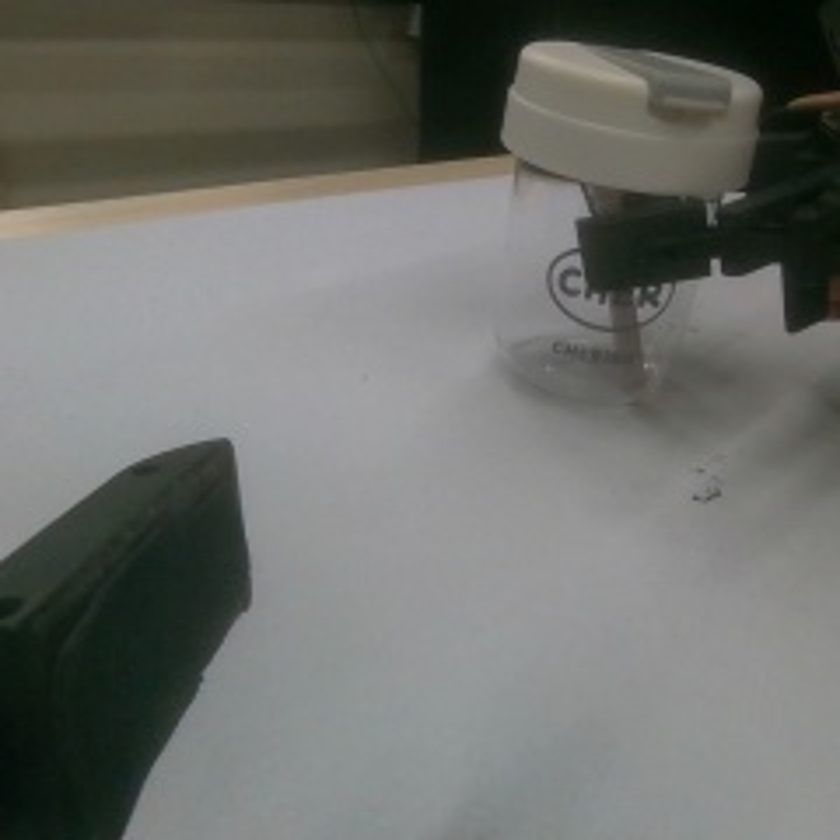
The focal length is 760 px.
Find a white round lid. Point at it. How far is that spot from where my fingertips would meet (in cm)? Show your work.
Where the fingertips would meet: at (583, 470), depth ≈ 11.4 cm
White round lid: at (635, 120), depth ≈ 21.7 cm
Ahead = object depth - fingertip depth = 21.7 - 11.4 = 10.3 cm
Right of the fingertips ≈ 2.4 cm
Down from the fingertips ≈ -9.3 cm
Distance = √(ahead² + right² + down²) = √(10.3² + 2.4² + (-9.3)²) = 14.1 cm
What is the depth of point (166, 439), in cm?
24.1
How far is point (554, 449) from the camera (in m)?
0.262
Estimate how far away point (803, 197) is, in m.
0.219
